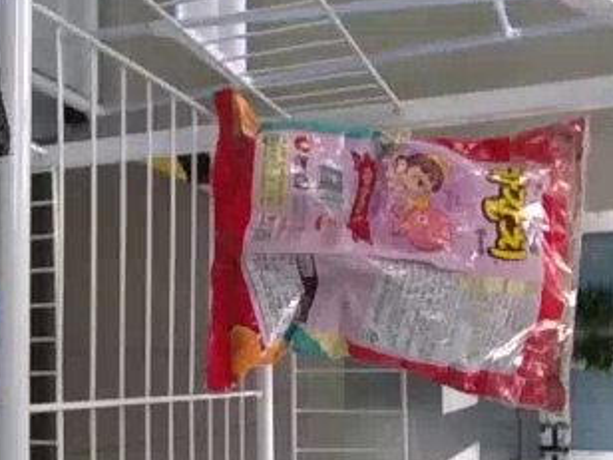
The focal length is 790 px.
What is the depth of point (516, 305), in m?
0.45
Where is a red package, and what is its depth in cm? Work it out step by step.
Position in the image: (422, 255)
Edge pixels: (216, 239), (576, 262)
Span in the image = √((576 - 216)² + (262 - 239)²) = 361 px
True span ≈ 21.4 cm
Distance = focal length × true span / span in the image = 790 × 21.4 / 361 = 46.8 cm
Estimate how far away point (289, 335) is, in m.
0.47
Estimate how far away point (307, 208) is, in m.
0.44
